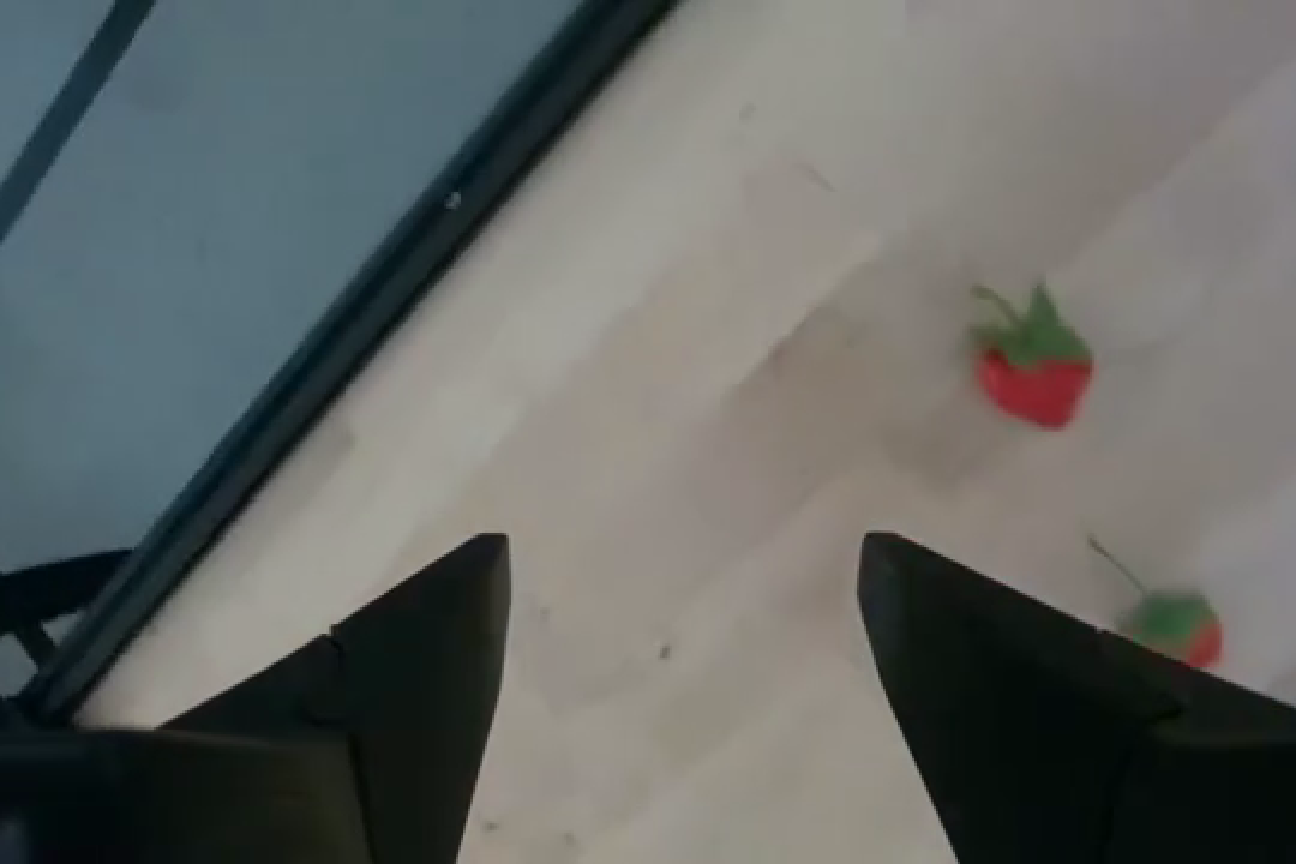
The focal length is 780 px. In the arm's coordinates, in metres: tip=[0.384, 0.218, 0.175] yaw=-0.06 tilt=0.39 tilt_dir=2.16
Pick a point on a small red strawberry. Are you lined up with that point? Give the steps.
Small red strawberry: at (1033, 361)
Where the gripper would land: (770, 471)
Gap right in the picture ≈ 0.080 m
Gap up in the picture ≈ 0.037 m
Picture right, in the arm's axes = (cos(yaw), sin(yaw)) = (cos(-0.06), sin(-0.06)) = (0.998, -0.060)
Picture up, in the arm's axes = (-sin(yaw), cos(yaw)) = (0.060, 0.998)
Move = gap right × picture right + gap up × picture up = 0.080 × (0.998, -0.060) + 0.037 × (0.060, 0.998) = (0.082, 0.032) m
Goal = tip + move = (0.384, 0.218) + (0.082, 0.032) = (0.466, 0.250) m
Distance to move = √(0.082² + 0.032²) = 0.088 m
Lined up (within 0.02 m)? 0.088 ≥ 0.02, so no
